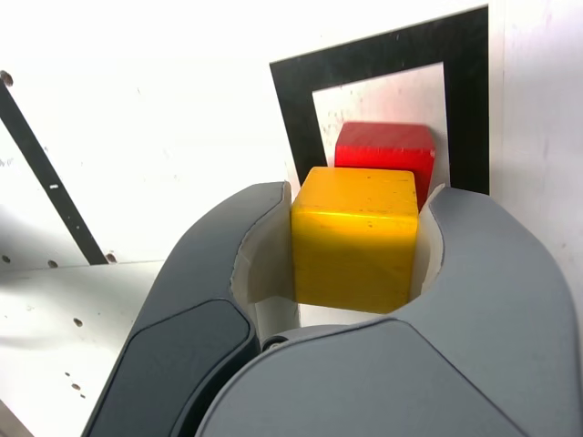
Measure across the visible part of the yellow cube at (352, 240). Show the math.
True size: about 5.1 cm
Opposite edges: (348, 309), (357, 169)
Apparent size = sqrt((357 - 348)^2 + (309 - 169)^2) = 140 px
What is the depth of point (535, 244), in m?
0.076
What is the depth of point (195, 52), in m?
0.183
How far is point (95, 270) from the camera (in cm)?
28.7
